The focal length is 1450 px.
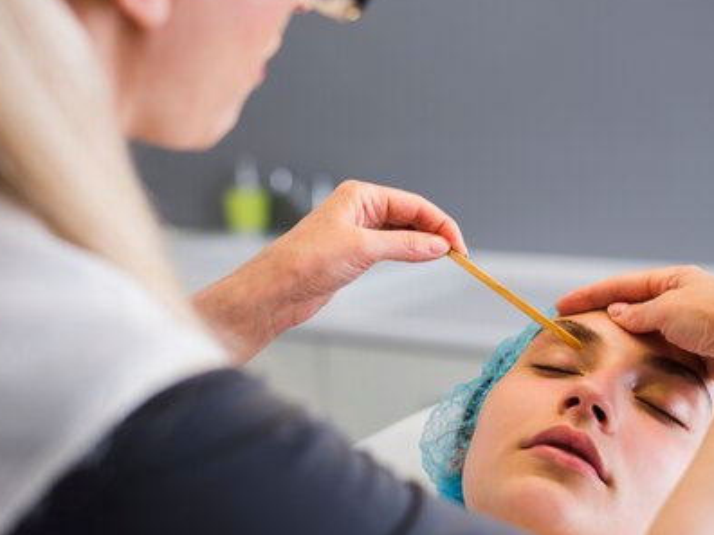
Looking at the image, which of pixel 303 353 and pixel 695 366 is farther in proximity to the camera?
pixel 303 353

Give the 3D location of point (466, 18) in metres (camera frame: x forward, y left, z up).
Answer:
(2.93, -0.22, 0.50)

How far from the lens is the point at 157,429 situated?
74 cm

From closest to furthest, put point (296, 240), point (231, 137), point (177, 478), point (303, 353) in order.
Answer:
point (177, 478) < point (296, 240) < point (303, 353) < point (231, 137)

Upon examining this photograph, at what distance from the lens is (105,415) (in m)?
0.73

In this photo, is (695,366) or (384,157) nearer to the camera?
(695,366)

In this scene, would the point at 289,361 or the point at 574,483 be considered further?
the point at 289,361

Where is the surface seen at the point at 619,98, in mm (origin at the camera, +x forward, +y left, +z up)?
(2795, -505, 327)

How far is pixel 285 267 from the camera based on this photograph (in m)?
1.34

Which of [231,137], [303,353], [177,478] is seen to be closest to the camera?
[177,478]

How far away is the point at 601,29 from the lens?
2780 millimetres

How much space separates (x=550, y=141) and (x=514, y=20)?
0.25m

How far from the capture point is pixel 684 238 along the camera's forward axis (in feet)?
9.14

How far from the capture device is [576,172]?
9.46 ft

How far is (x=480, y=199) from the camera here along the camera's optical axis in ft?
9.86

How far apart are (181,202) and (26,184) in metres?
2.72

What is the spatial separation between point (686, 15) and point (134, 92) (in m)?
1.96

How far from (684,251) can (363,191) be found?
1550 millimetres

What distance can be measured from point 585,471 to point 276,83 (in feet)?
6.46

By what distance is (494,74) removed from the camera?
9.60ft

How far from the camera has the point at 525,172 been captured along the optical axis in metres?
2.95

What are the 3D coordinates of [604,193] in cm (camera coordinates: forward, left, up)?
(286, -49, 15)

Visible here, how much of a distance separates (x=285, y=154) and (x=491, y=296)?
2.18 feet
